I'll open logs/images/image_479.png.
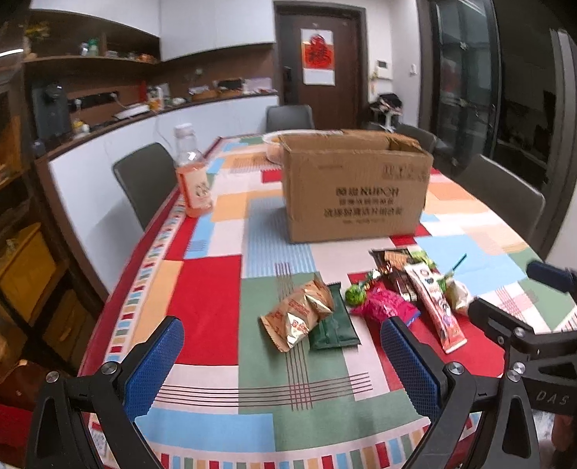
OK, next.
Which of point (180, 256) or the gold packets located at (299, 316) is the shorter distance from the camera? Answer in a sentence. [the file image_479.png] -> Between point (180, 256) and the gold packets located at (299, 316), the one that comes first in depth is the gold packets located at (299, 316).
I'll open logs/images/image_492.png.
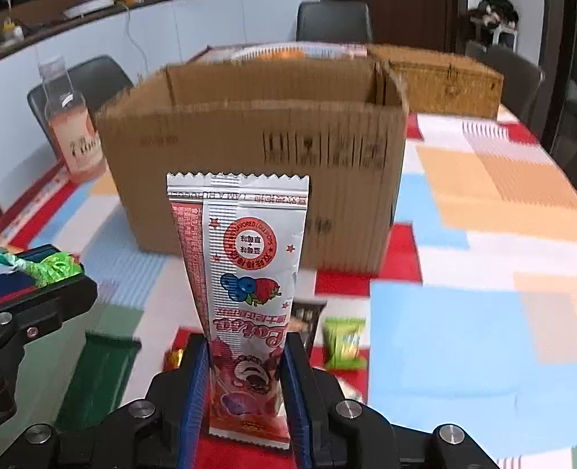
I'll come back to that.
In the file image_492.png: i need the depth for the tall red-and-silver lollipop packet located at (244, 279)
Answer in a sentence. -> Along the camera's viewing axis, the tall red-and-silver lollipop packet located at (244, 279) is 99 millimetres out.
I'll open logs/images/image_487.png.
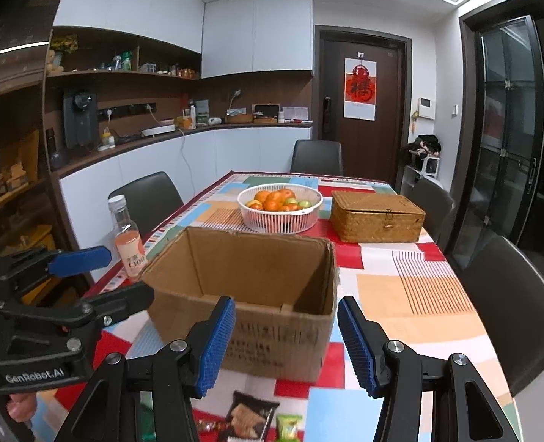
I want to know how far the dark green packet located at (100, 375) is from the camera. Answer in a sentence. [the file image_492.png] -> The distance from the camera to the dark green packet located at (100, 375) is 216 millimetres.
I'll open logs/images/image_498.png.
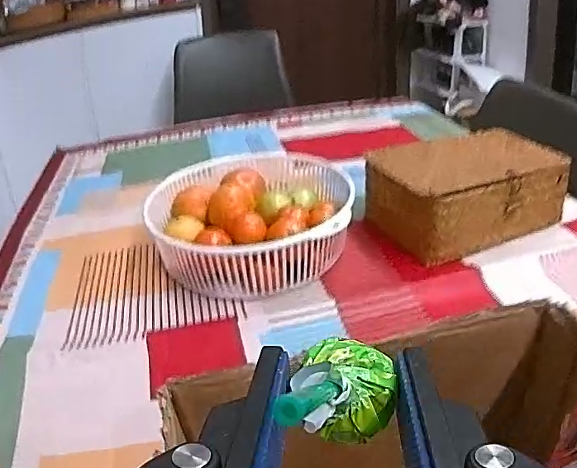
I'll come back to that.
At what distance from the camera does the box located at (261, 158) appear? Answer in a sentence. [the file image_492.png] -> The distance between the lens and the box located at (261, 158) is 236 millimetres.
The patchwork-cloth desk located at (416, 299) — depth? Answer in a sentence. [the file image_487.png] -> Seen from the camera, the patchwork-cloth desk located at (416, 299) lies at a depth of 385 millimetres.
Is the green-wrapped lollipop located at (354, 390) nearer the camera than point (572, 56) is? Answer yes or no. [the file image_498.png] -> Yes.
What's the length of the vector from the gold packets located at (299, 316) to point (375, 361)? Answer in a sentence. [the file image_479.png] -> Between the gold packets located at (299, 316) and point (375, 361), the distance is 96 millimetres.
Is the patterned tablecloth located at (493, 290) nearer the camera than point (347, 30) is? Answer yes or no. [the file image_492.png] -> Yes.
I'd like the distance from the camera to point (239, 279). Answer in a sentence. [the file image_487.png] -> Along the camera's viewing axis, point (239, 279) is 381 millimetres out.
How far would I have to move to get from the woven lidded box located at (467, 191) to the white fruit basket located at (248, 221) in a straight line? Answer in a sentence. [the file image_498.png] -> The Euclidean distance from the woven lidded box located at (467, 191) to the white fruit basket located at (248, 221) measures 246 millimetres.
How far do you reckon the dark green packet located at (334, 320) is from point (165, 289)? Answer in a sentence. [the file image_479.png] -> The straight-line distance between the dark green packet located at (334, 320) and point (165, 289) is 234 millimetres.
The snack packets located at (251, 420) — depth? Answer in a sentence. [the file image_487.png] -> From where the picture was taken, the snack packets located at (251, 420) is about 200 millimetres away.
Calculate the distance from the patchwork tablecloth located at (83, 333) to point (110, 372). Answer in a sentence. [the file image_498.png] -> Between the patchwork tablecloth located at (83, 333) and point (110, 372), the distance is 79 millimetres.
